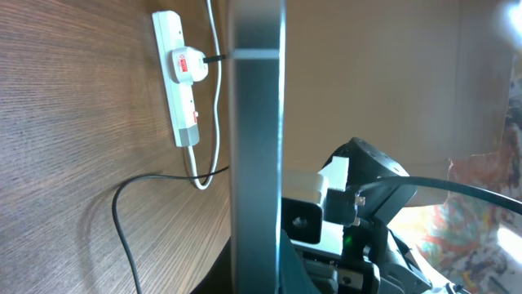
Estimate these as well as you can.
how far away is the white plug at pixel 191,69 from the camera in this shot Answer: 377 millimeters.
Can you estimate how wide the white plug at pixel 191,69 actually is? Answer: 50 millimeters.
